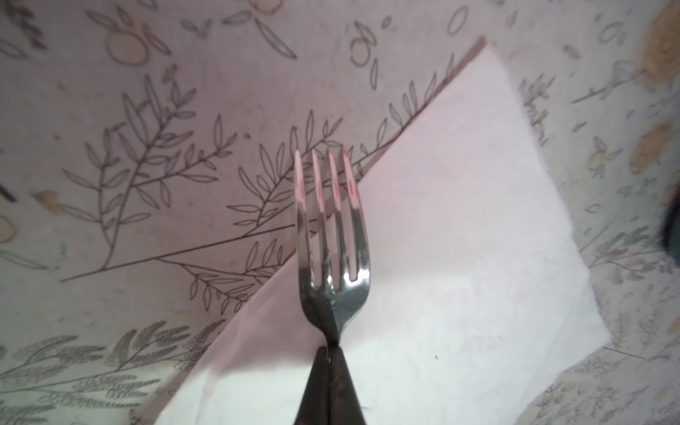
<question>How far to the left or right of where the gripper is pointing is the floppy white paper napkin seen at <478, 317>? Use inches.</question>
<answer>Just about 2.9 in right.</answer>
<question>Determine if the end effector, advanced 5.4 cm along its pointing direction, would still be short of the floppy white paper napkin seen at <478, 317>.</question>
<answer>No</answer>
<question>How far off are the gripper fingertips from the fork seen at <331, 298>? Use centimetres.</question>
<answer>roughly 3.3 cm</answer>
